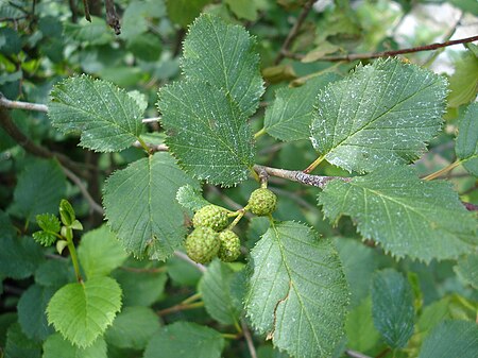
Operator: Edge to edge, how wide is the green leaf at <378, 116>?
A. 2.6cm B. 4.1cm
Robot: B
Operator: Checking: how far is the green cone cluster at <211, 236> from my camera right now?
A. 17.4cm B. 40.8cm C. 26.6cm
Robot: C
Operator: The immature alder cone at <211, 218>, length end to end (centimeters)?
Robot: 1.4cm.
Operator: Any idea how wide the green cone cluster at <211, 236> is?
A. 0.5cm B. 2.1cm C. 1.0cm D. 0.2cm
Robot: B
